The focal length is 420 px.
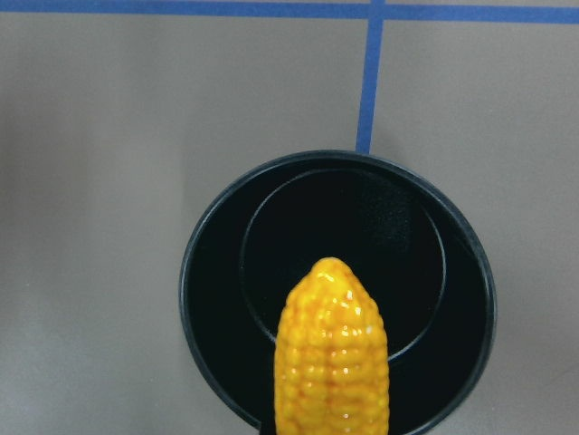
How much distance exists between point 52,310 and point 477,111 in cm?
37.7

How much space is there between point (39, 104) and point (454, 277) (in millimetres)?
348

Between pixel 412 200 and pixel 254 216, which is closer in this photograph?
pixel 412 200

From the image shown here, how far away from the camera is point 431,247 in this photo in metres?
0.292

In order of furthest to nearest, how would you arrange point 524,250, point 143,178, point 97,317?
1. point 97,317
2. point 143,178
3. point 524,250

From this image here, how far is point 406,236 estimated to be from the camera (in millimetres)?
295

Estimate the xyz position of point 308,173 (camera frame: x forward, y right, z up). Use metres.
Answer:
(0.303, 0.013, 0.031)

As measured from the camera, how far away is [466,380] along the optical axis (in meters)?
0.221

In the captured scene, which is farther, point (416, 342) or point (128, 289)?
point (128, 289)

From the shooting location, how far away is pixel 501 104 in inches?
10.93

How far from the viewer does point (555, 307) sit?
28.8 cm

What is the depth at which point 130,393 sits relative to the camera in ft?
1.187

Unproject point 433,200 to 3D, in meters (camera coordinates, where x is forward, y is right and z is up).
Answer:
(0.214, 0.074, 0.008)

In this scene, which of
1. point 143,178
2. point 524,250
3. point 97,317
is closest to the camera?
point 524,250

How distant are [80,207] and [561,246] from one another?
14.35 inches

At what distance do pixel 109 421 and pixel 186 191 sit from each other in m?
0.221

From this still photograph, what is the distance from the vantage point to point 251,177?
0.225m

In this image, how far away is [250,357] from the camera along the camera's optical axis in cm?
28.8

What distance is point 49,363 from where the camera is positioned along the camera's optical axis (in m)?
0.374

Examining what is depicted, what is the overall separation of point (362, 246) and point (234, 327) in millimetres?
108

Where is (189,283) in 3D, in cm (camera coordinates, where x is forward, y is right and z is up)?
(24.4, -5.8, -3.9)

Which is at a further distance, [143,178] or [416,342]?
[143,178]

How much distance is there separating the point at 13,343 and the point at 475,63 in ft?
1.462
